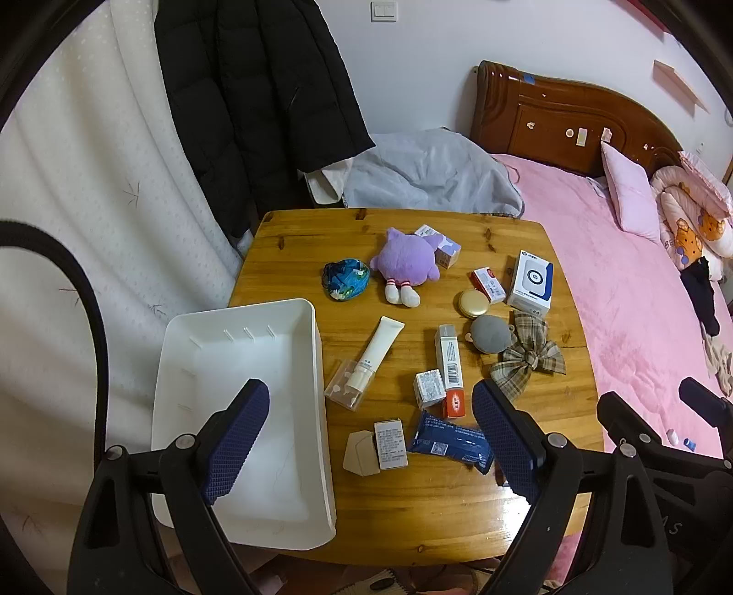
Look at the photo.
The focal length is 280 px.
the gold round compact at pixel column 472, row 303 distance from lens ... 43 centimetres
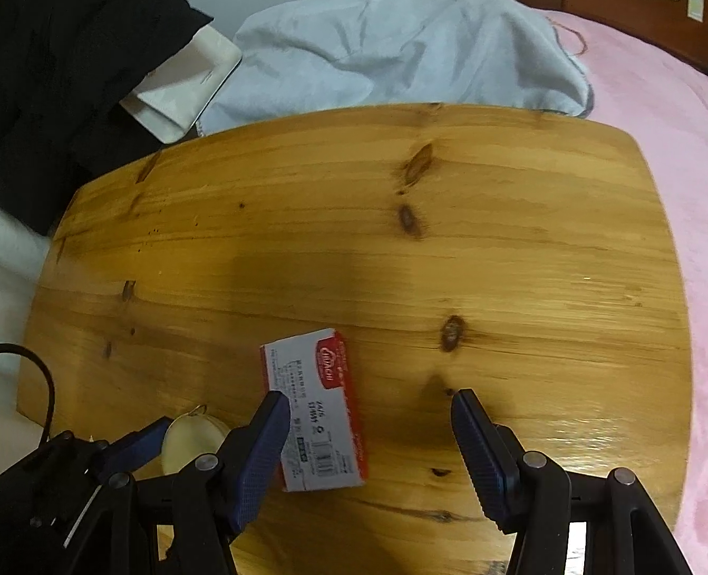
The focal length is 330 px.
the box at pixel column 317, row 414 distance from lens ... 13 centimetres
